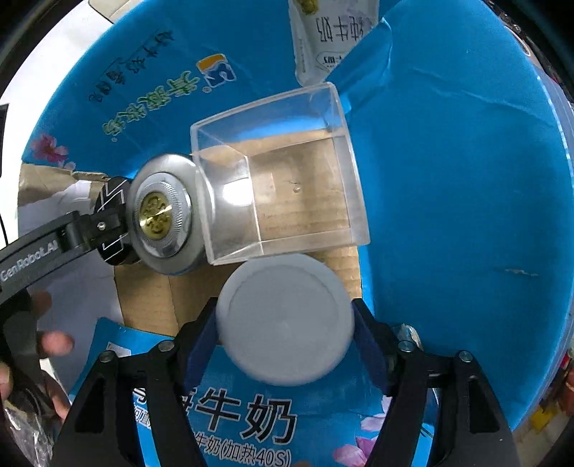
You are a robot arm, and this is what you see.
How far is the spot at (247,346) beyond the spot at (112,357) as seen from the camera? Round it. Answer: 3 centimetres
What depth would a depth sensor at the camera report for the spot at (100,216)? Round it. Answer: 11 centimetres
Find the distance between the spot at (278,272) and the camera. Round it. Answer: 11 centimetres
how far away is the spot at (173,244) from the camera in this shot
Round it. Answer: 13 centimetres
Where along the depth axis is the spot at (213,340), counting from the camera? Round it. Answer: 10 centimetres
